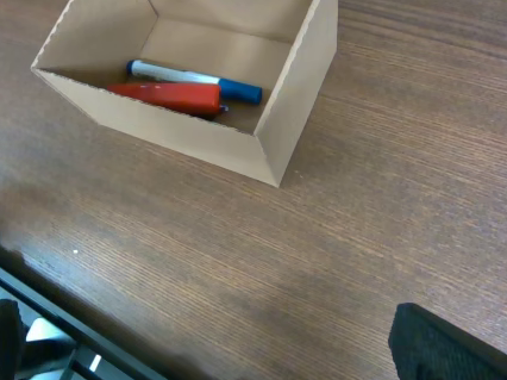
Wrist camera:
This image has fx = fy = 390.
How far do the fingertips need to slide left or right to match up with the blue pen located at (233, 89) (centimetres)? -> It comes to 2.0cm to the right.
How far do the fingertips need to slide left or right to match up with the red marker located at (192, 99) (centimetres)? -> It comes to 1.5cm to the left.
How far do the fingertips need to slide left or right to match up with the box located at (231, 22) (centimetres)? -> It comes to 2.0cm to the right.
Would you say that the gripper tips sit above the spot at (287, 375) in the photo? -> Yes.
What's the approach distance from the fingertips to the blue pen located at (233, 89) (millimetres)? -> Still 267mm.
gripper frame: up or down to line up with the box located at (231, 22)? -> It's up.
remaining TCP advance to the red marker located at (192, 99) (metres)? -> 0.252m ahead.
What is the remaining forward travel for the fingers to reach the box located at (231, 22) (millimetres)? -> Approx. 319mm.
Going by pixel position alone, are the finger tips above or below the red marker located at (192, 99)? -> In the frame, the finger tips are below the red marker located at (192, 99).
